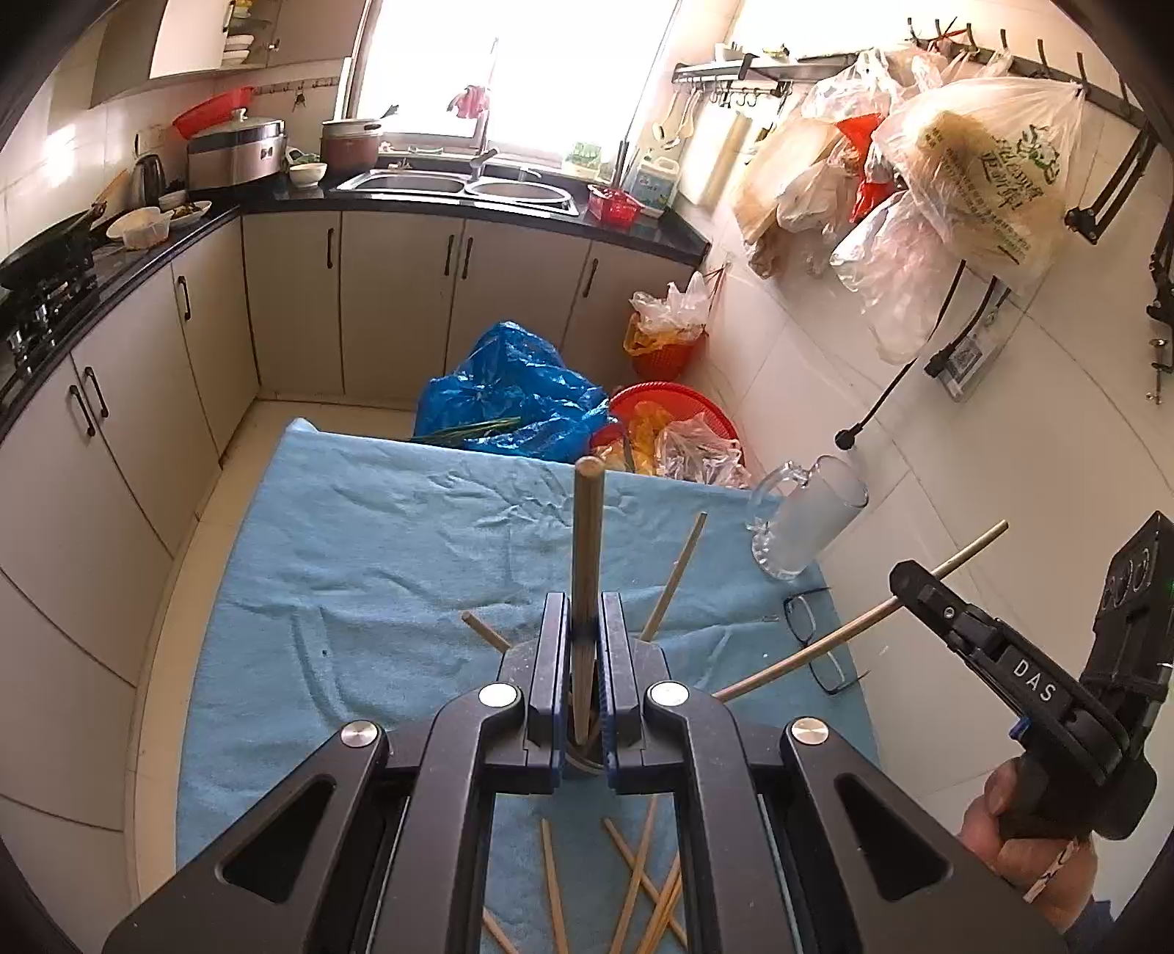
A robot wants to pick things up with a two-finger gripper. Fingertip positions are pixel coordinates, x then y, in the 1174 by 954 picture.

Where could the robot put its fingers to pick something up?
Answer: [[636, 597], [670, 616]]

